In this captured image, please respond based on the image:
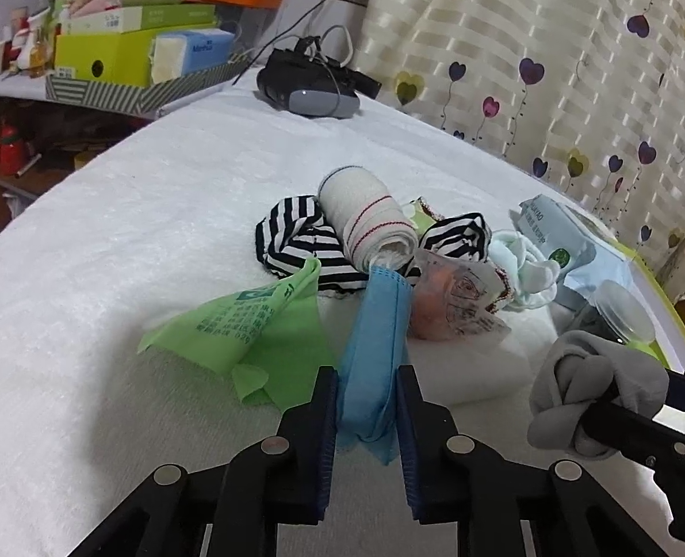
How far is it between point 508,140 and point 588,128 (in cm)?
22.0

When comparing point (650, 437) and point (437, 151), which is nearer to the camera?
point (650, 437)

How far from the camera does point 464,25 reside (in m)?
0.558

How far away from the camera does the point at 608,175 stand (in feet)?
2.237

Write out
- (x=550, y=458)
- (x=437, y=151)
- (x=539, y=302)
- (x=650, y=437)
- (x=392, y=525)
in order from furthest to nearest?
(x=437, y=151), (x=539, y=302), (x=550, y=458), (x=392, y=525), (x=650, y=437)

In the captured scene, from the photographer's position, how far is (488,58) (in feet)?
1.993

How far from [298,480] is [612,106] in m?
0.952

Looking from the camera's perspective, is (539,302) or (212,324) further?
(539,302)

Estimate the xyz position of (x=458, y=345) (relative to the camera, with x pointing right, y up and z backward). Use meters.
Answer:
(0.062, -0.036, -0.182)

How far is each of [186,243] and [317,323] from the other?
0.339 feet

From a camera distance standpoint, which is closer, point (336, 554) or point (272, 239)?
point (336, 554)

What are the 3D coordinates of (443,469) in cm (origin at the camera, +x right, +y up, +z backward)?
(2.3, -4.4, -7.0)

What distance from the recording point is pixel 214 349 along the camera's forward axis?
0.118 metres

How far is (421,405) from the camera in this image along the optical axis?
9.4 centimetres

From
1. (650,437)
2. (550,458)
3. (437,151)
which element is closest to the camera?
(650,437)

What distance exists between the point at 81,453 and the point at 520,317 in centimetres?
30.0

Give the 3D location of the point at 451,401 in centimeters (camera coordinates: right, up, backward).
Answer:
(5.7, -6.5, -17.3)

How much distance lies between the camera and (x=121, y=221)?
0.204 meters

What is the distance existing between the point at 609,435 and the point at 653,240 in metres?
1.075

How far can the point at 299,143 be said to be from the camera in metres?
0.363

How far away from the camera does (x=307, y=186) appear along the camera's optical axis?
0.302 meters

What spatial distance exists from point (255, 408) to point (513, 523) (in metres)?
0.124

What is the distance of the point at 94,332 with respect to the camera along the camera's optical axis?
14.6 cm
